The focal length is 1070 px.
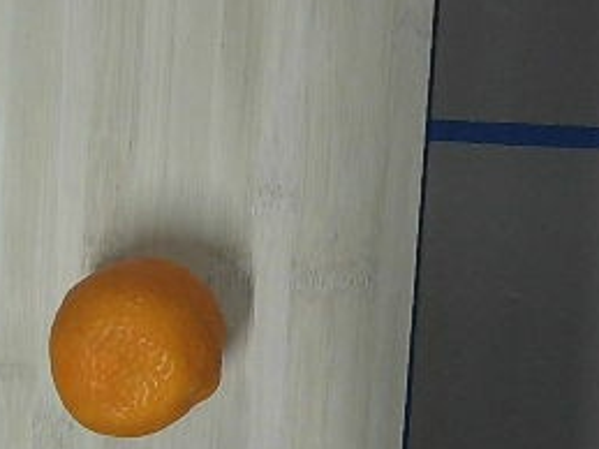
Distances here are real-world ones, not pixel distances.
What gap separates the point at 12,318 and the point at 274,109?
154mm

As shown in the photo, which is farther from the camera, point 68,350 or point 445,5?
point 445,5

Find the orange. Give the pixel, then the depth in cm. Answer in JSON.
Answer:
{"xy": [139, 343], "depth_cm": 42.1}

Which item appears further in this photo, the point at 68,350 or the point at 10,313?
the point at 10,313

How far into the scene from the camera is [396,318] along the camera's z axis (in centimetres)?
49.3

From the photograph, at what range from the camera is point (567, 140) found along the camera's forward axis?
487mm

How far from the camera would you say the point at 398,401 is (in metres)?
0.499

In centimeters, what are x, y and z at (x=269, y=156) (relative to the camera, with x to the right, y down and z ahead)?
(-1.4, -3.1, 48.1)

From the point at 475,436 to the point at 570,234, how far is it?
103 millimetres

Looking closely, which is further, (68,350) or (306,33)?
(306,33)

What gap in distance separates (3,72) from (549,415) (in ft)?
0.964

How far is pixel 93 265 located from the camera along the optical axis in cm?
48.9

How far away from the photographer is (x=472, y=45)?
0.479 m

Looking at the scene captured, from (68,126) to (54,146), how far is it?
12mm

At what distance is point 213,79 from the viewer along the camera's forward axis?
0.475m

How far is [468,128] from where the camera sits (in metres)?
0.484

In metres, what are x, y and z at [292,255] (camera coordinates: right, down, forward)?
(-0.003, 0.014, 0.488)

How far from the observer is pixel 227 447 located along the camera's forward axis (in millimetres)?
502
